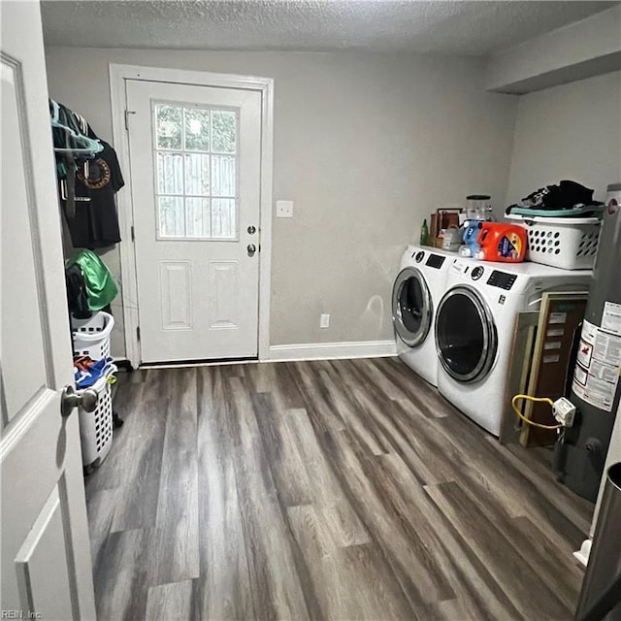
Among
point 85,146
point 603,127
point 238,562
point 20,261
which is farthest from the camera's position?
point 603,127

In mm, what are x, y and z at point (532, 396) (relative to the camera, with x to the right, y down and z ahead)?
(1170, 453, 2336)

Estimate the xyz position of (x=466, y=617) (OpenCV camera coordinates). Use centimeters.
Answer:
(50, 99, 143)

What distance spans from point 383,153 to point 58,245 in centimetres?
282

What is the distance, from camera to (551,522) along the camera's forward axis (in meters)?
1.86

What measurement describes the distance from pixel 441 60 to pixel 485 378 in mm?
2323

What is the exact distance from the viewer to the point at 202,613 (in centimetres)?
141

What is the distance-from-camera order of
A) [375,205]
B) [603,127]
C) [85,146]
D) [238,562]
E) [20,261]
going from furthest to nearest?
[375,205] → [603,127] → [85,146] → [238,562] → [20,261]

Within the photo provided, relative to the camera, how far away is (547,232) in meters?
2.51

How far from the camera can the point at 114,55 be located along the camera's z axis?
2.76m

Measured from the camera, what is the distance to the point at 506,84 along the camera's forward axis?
3.12 metres

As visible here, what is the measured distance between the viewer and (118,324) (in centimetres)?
316

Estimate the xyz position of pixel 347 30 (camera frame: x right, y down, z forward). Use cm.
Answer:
(22, -164, 260)

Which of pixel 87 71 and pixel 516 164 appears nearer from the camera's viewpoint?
pixel 87 71

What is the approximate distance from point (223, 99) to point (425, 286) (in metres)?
1.86

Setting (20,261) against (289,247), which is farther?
(289,247)

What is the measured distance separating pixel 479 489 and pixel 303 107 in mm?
2616

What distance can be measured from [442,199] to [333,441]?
2.13m

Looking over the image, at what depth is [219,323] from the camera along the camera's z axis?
11.0ft

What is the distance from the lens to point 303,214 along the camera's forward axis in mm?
3271

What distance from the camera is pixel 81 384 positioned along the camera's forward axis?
76.7 inches

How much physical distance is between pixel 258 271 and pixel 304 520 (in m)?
1.91

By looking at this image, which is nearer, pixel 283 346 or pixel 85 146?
pixel 85 146
